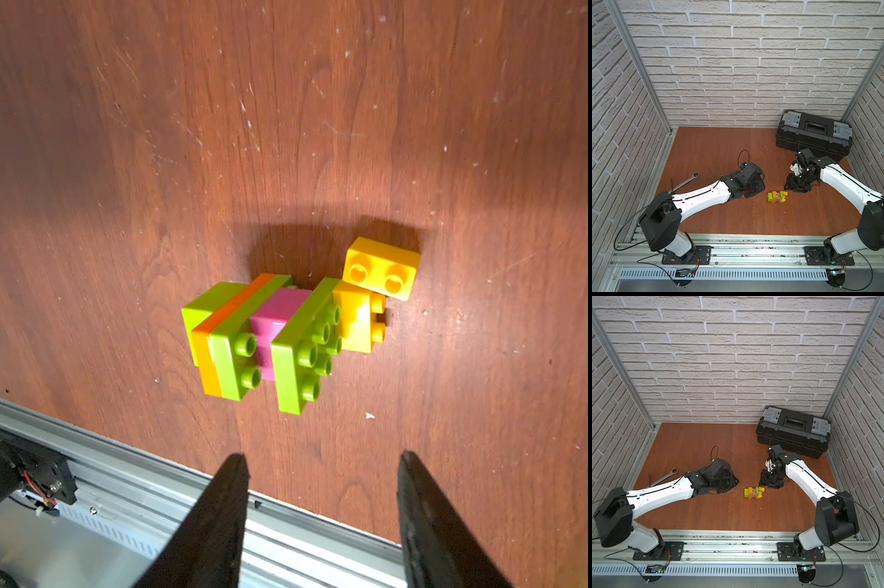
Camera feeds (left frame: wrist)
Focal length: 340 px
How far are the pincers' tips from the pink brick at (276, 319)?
71 mm
